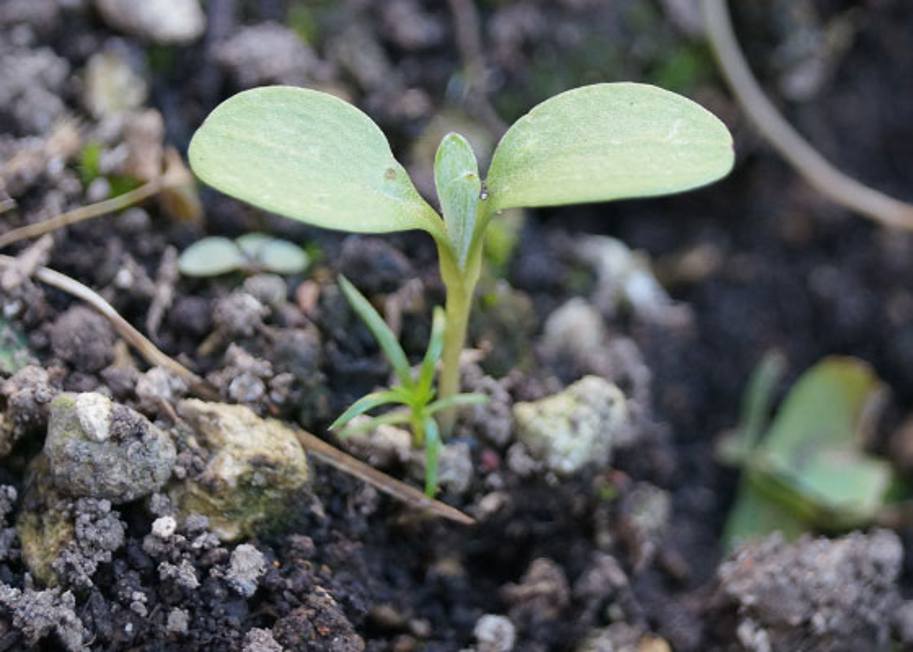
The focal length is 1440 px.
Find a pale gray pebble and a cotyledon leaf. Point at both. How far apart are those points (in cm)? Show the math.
Pale gray pebble: at (105, 449), depth ~ 11.8 cm
Cotyledon leaf: at (307, 162), depth ~ 11.5 cm
Gap across the image ~ 2.9 cm
Depth gap = 11.8 - 11.5 = 0.3 cm
Distance = sqrt(gap across the image**2 + depth gap**2) = sqrt(2.9**2 + 0.3**2) = 2.9 cm
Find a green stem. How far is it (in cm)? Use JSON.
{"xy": [455, 323], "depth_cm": 12.7}
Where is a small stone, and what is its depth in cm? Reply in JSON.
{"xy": [242, 470], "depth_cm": 12.3}
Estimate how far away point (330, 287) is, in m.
0.141
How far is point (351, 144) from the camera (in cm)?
11.7
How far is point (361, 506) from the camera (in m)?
0.130
